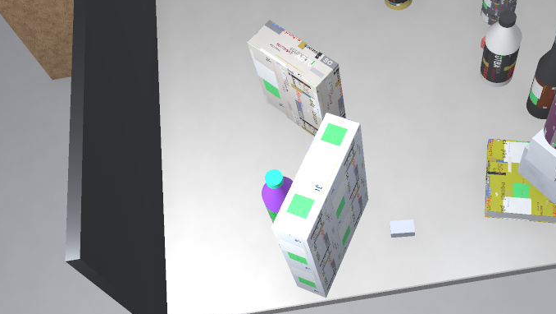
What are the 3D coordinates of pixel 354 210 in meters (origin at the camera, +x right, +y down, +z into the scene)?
(0.136, 0.094, 1.259)

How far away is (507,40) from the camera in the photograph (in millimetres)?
1292

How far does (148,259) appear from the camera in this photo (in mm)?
1250

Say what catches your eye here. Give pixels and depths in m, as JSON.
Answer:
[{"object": "box", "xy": [296, 77], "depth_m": 1.255}]

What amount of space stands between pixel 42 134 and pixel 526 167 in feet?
5.288

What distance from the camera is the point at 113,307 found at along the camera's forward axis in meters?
2.016

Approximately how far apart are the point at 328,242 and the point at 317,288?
5.11 inches

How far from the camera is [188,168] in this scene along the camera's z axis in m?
1.440

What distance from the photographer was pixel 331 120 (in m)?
1.100

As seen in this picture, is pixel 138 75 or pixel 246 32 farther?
pixel 246 32

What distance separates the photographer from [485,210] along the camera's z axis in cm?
130.1

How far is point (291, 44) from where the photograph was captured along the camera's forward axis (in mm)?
1274

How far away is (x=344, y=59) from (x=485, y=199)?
1.380 feet

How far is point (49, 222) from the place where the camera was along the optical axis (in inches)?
85.51

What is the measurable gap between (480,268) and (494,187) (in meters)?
0.151

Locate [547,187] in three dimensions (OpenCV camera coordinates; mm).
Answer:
(473, 54, 1240)
